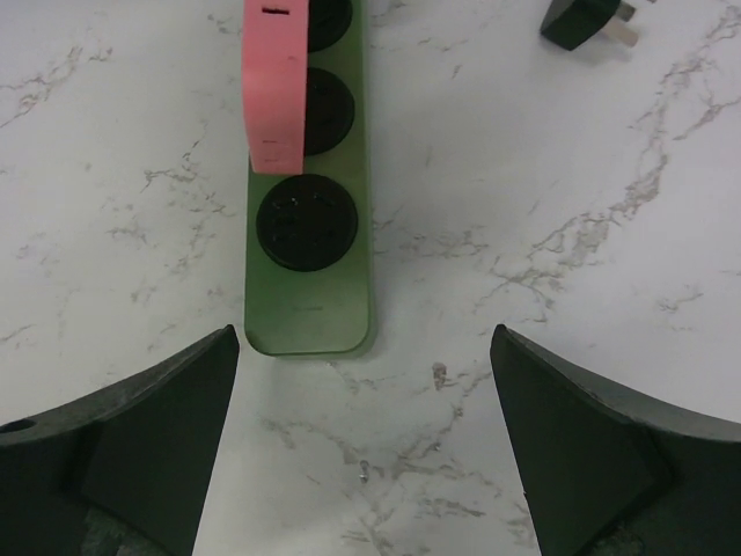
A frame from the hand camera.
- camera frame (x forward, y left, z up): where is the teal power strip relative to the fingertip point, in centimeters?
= (1.0, 1.7, 0.9)
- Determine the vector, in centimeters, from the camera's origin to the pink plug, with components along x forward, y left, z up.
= (11.5, 2.4, 6.5)
